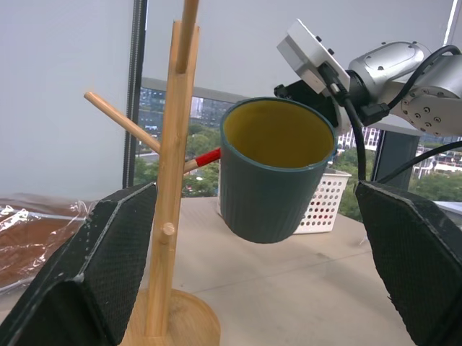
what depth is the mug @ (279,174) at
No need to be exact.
Somewhere near 18 cm.
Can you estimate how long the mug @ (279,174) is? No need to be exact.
It's about 11 cm long.
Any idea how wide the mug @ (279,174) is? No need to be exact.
I'd say 7 cm.
